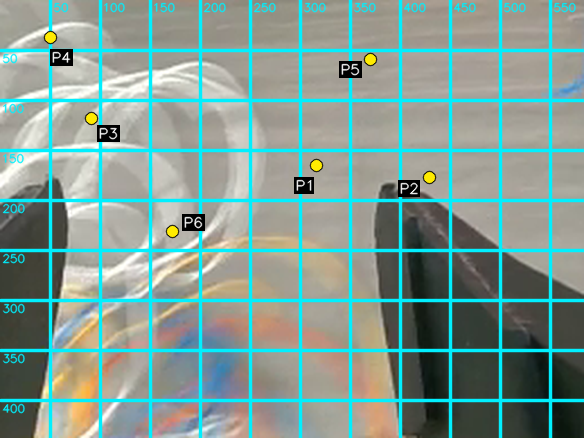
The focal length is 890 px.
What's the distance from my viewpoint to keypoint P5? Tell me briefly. Measured from the camera, keypoint P5 is 39.7 centimeters away.
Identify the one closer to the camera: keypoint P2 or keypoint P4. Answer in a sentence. In the comparison between keypoint P2 and keypoint P4, the closer to the camera is keypoint P2.
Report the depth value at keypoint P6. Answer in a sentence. The camera's distance to keypoint P6 comes out to 40.5 centimeters.
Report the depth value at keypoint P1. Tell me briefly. Keypoint P1 appears at a camera distance of 39.4 centimeters.
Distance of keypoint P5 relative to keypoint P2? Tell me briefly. Straight-line distance, keypoint P2 to keypoint P5: 6.1 centimeters.
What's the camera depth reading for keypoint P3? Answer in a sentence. Keypoint P3 has a depth from the camera of 42.9 centimeters.
